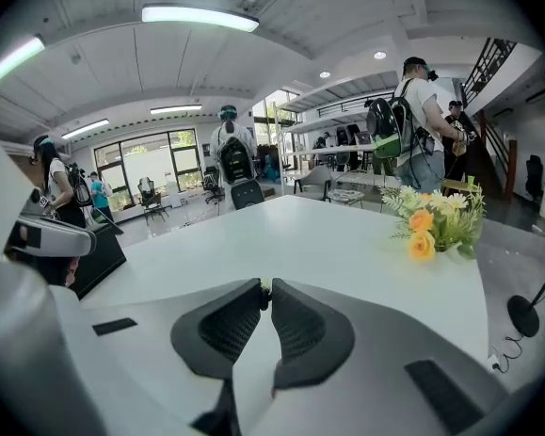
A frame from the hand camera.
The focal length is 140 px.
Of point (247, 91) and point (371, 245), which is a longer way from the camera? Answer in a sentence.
Point (247, 91) is further.
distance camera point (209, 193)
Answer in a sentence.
I'd estimate 15.5 ft.
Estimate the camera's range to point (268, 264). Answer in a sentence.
Point (268, 264) sits about 0.8 ft away.
